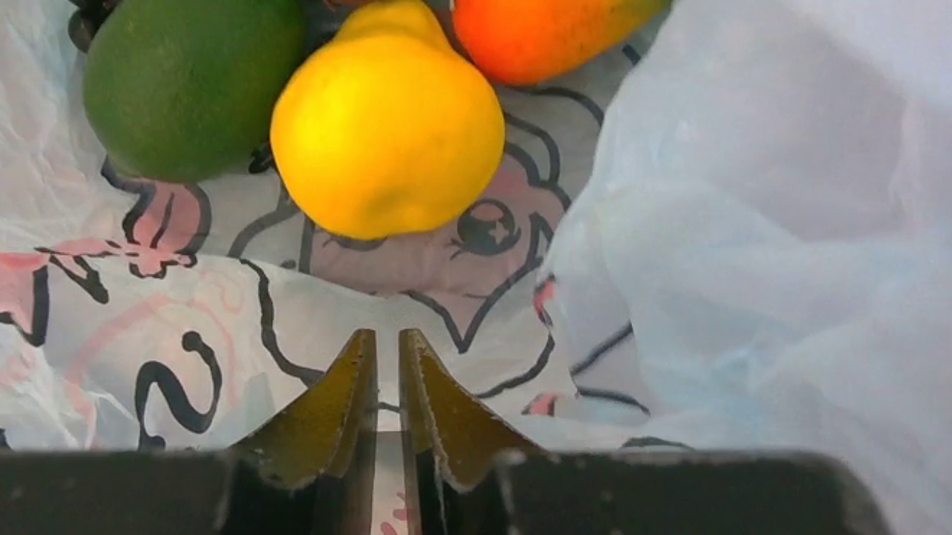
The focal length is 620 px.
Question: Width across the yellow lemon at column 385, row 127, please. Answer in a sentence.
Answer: The physical width of the yellow lemon at column 385, row 127 comes out to 70 mm.

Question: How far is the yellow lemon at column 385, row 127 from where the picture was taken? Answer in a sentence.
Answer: The yellow lemon at column 385, row 127 lies at roughly 184 mm from the camera.

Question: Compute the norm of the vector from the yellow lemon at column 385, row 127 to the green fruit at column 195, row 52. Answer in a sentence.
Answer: The Euclidean distance from the yellow lemon at column 385, row 127 to the green fruit at column 195, row 52 measures 63 mm.

